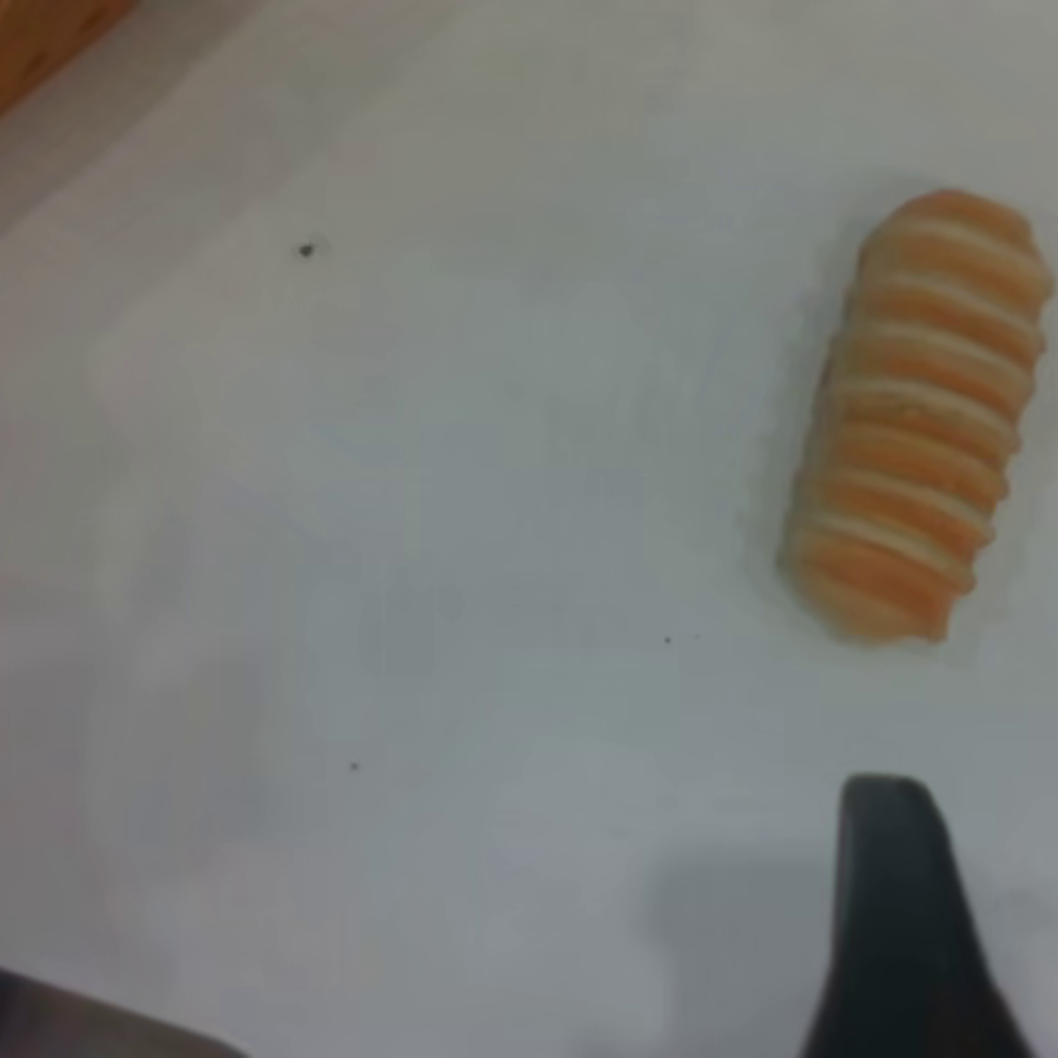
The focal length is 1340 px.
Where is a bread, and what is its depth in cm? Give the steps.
Location: (920, 419)
Endpoints: (863, 640), (973, 198)
Span in pixels = √((973 - 863)² + (640 - 198)²) = 455 px
True span ≈ 14.5 cm
Distance = focal length × true span / span in pixels = 1340 × 14.5 / 455 = 42.7 cm
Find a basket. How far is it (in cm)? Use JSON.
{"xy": [5, 58], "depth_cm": 41.8}
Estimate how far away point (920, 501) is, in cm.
39.0
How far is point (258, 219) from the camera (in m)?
0.45
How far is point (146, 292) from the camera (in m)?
0.45
